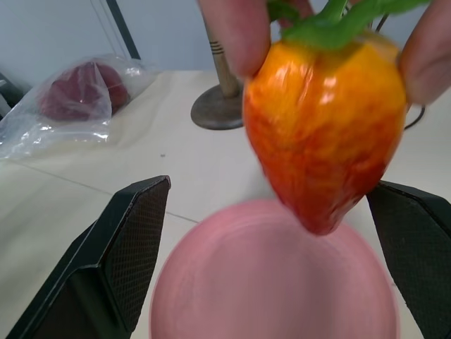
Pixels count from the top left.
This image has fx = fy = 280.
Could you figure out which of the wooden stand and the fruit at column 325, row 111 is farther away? the wooden stand
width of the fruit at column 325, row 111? 45 millimeters
